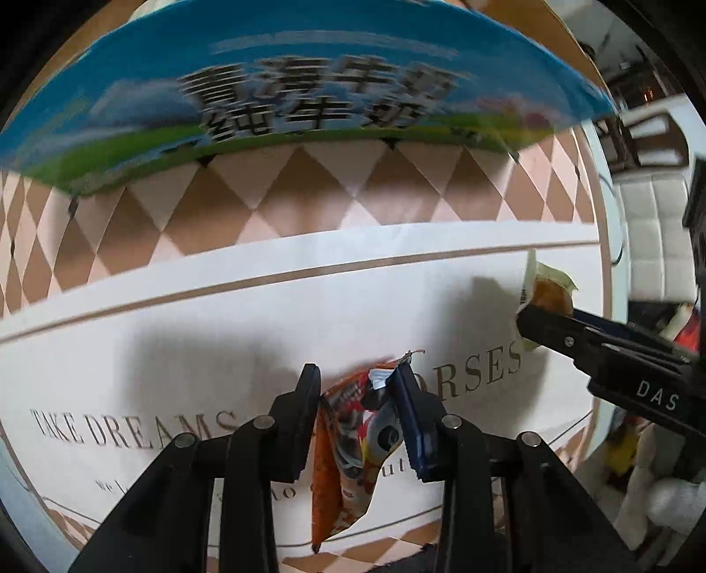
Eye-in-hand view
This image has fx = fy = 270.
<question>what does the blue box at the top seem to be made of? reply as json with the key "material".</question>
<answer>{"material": "cardboard"}</answer>
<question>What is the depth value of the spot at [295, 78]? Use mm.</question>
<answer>Around 86 mm.</answer>
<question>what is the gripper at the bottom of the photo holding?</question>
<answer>a small red and orange snack packet</answer>
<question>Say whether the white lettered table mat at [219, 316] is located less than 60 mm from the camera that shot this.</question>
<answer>No</answer>
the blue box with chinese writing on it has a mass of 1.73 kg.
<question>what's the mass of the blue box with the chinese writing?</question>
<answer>the blue box has a mass of 1.73 kg.</answer>
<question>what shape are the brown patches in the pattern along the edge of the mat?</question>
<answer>diamonds</answer>
